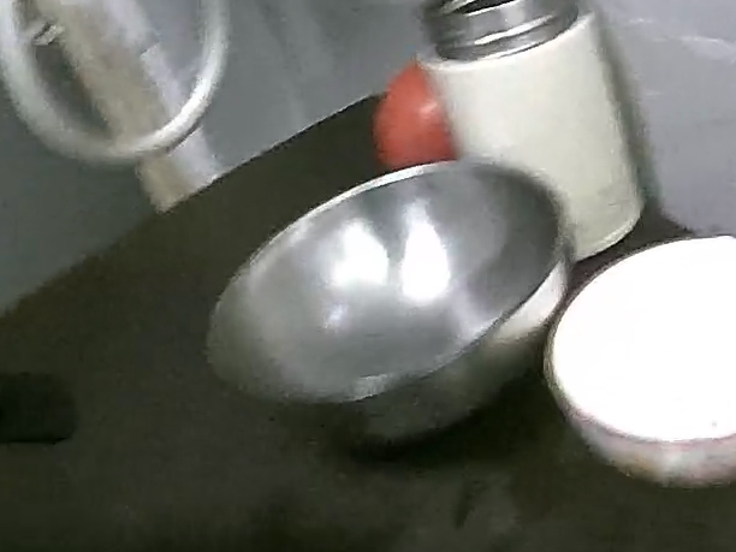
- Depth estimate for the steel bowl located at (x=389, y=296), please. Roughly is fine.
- Around 0.32 m
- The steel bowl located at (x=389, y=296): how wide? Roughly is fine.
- Around 0.12 m
